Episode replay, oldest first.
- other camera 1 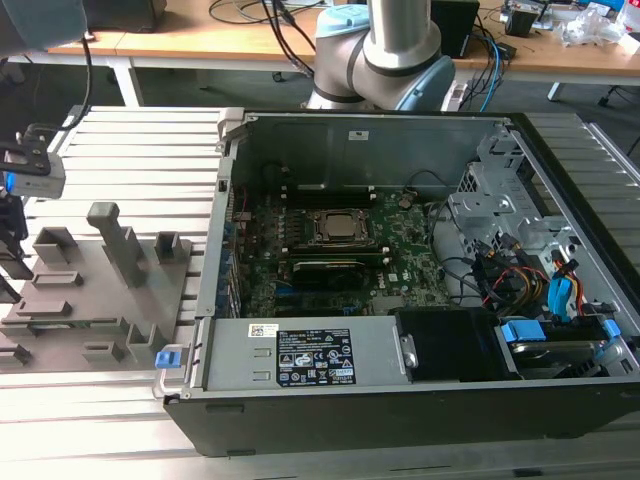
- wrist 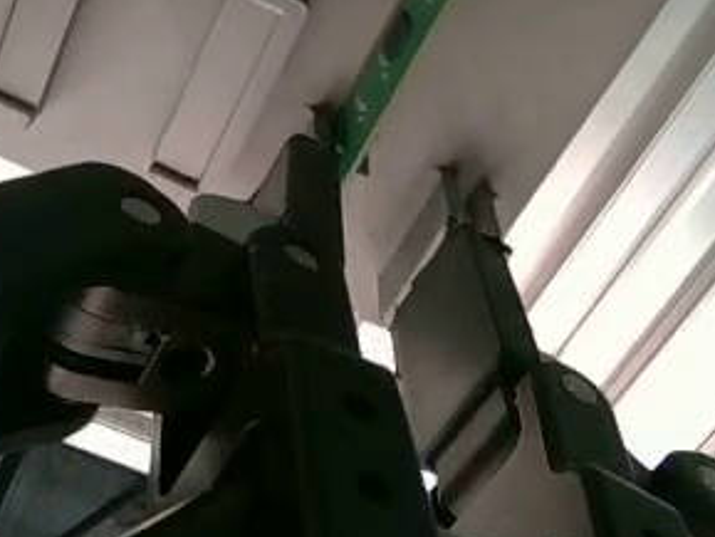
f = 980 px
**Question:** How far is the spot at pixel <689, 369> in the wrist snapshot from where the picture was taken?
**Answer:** 0.288 m.

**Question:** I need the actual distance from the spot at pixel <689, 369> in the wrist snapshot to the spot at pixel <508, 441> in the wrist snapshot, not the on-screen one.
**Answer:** 0.184 m.

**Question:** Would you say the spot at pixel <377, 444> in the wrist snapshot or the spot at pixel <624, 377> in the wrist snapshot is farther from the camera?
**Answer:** The spot at pixel <624, 377> in the wrist snapshot.

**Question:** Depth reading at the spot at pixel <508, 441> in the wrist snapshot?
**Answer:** 0.121 m.

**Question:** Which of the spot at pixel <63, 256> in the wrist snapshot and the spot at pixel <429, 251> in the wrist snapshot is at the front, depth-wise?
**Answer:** The spot at pixel <63, 256> in the wrist snapshot.

